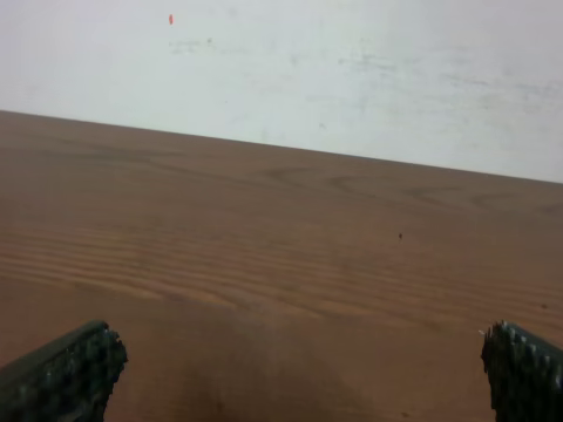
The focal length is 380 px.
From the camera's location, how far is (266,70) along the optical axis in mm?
550

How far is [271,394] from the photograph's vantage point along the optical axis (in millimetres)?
254

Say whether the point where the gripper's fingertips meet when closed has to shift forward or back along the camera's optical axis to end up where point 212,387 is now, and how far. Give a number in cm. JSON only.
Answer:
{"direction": "forward", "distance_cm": 16.0}

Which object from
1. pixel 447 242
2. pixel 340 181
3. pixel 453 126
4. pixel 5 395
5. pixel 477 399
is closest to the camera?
pixel 5 395

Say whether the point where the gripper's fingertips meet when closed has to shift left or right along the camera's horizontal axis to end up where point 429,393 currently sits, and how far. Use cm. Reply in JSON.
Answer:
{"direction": "right", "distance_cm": 10.1}

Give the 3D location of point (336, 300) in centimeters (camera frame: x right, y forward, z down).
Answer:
(4.8, 33.1, 7.9)

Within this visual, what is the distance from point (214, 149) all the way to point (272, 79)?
13.4 centimetres

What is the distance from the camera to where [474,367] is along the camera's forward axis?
0.284m

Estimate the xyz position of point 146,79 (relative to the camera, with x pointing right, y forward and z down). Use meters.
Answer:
(-0.199, 0.572, -0.195)

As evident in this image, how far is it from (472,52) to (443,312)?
380 mm

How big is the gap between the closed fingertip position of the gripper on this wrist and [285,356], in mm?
199

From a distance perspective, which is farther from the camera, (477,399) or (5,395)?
(477,399)

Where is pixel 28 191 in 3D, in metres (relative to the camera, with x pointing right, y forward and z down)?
(-0.278, 0.433, -0.021)

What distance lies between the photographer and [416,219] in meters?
0.459

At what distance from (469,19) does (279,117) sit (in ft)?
0.960

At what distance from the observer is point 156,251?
365 millimetres

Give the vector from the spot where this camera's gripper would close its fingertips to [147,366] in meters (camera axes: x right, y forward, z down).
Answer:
(-0.096, 0.169, 0.072)

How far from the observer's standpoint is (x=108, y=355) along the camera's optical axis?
0.303ft

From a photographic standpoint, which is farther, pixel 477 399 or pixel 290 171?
pixel 290 171

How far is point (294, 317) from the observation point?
1.024ft

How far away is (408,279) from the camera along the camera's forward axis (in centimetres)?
36.4

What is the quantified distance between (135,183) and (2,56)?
0.319 meters

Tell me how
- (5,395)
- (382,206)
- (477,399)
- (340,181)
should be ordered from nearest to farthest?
(5,395), (477,399), (382,206), (340,181)

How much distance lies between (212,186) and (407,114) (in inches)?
12.21

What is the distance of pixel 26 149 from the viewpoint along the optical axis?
0.516 m

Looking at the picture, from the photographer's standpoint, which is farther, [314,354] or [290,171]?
[290,171]

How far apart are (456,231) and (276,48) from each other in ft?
1.129
